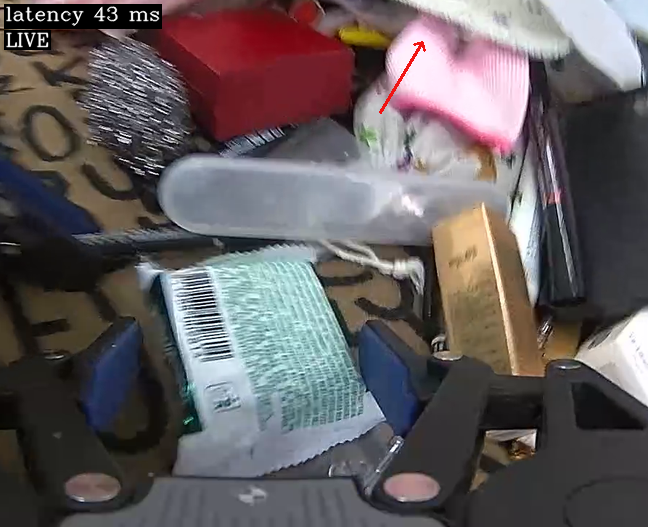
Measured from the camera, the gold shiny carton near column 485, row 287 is 17.9 centimeters away.
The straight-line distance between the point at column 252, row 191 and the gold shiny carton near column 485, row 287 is 9.0 centimeters.
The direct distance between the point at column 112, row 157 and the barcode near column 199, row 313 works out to 11.4 centimeters.
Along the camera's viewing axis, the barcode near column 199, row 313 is 13.5 centimeters out.
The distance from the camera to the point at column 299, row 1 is 26.2 centimeters.
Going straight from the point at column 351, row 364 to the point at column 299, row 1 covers 20.5 centimeters.
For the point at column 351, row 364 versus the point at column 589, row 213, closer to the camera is the point at column 351, row 364.
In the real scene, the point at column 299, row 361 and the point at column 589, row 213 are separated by 15.2 centimeters, point to point.
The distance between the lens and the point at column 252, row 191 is 19.5 centimeters.
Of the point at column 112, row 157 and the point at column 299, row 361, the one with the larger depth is the point at column 112, row 157.
